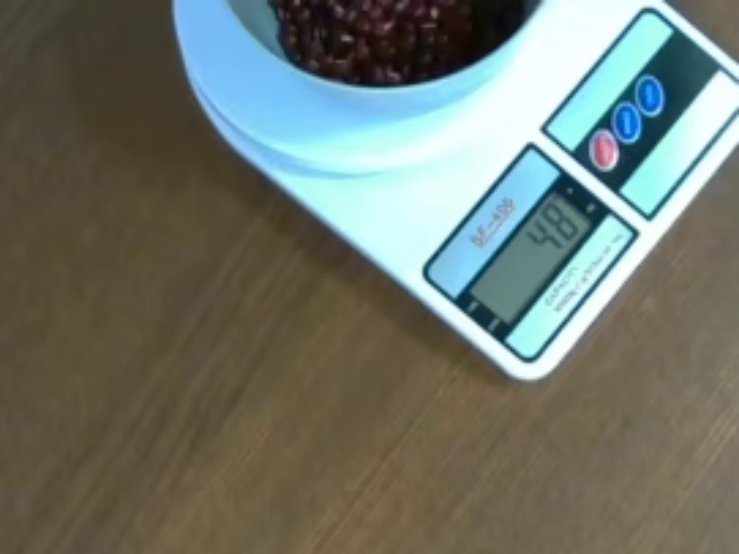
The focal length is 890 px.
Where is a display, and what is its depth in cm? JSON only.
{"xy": [554, 233], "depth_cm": 34.2}
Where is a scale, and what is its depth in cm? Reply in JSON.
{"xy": [505, 195], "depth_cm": 34.2}
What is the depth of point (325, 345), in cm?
35.8
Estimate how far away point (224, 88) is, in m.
0.331
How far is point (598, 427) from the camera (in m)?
0.349
